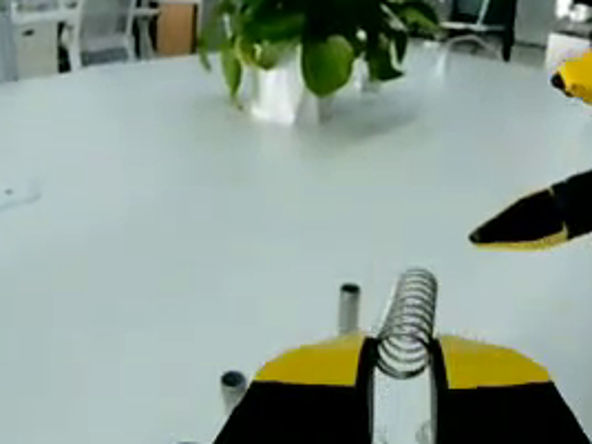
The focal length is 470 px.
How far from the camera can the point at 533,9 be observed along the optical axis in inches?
192.00

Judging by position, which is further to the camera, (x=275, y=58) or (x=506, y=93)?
(x=506, y=93)

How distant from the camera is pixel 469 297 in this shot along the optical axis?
338 millimetres

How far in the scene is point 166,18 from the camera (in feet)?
13.475

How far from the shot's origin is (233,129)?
26.52 inches

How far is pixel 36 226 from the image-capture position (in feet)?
1.294

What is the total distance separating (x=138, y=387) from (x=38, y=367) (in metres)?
0.069

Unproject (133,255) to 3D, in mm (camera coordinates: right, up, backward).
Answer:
(-135, -31, -373)

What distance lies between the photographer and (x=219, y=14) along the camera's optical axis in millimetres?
695

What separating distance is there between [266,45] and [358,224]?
342 mm

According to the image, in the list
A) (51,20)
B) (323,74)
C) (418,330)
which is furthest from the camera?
(51,20)

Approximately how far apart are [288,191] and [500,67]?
129.3 centimetres

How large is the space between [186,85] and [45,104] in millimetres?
301

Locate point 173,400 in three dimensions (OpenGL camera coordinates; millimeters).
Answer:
(-72, -102, -247)

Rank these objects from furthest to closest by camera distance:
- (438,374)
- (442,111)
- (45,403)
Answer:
(442,111), (45,403), (438,374)

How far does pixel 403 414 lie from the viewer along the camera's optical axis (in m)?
0.242

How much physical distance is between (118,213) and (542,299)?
0.382m

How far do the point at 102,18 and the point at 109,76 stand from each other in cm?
222.9

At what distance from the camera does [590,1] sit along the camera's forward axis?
12.560 ft

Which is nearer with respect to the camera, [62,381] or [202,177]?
[62,381]

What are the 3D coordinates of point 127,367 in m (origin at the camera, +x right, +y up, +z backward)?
(-0.105, -0.091, -0.266)

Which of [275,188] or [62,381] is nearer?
[62,381]

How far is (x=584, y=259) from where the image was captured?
0.374m
